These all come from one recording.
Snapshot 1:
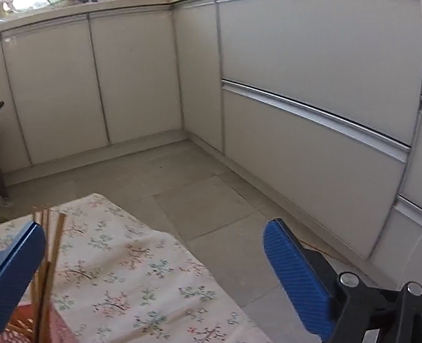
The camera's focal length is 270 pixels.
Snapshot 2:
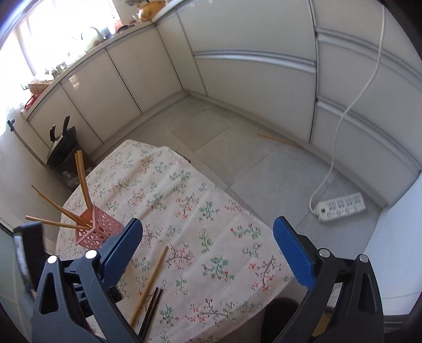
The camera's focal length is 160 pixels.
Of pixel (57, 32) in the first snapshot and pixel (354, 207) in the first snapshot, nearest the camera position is pixel (354, 207) in the first snapshot.
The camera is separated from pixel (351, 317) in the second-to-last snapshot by 5.8 cm.
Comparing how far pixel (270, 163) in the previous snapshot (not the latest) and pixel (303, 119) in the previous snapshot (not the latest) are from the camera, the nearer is pixel (303, 119) in the previous snapshot (not the latest).
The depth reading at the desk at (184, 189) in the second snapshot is 35.3 cm.
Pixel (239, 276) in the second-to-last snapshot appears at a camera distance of 71.7 cm.
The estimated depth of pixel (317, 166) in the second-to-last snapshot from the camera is 71.4 cm.
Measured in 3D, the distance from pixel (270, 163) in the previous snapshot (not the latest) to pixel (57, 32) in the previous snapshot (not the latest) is 99.4 cm.
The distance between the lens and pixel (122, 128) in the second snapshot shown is 114.9 cm.
